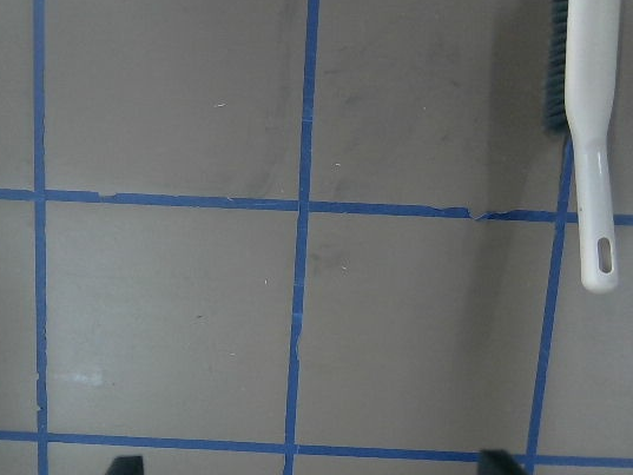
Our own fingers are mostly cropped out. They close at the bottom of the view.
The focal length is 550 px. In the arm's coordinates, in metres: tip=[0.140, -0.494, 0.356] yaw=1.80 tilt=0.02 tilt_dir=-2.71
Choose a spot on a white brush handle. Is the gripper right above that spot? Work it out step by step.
White brush handle: pixel (593, 2)
Spot straight below the gripper: (285, 300)
Offset right in the picture ≈ 0.242 m
Offset up in the picture ≈ 0.238 m
Picture right, in the arm's axes = (cos(yaw), sin(yaw)) = (cos(1.80), sin(1.80)) = (-0.227, 0.974)
Picture up, in the arm's axes = (-sin(yaw), cos(yaw)) = (-0.974, -0.227)
Move = offset right · picture right + offset up · picture up = 0.242 · (-0.227, 0.974) + 0.238 · (-0.974, -0.227) = (-0.287, 0.182) m
Target = tip + move = (0.140, -0.494) + (-0.287, 0.182) = (-0.147, -0.312) m
Length of the move = √((-0.287)² + 0.182²) = 0.340 m
Lined up (within 0.02 m)? 0.340 ≥ 0.02, so no
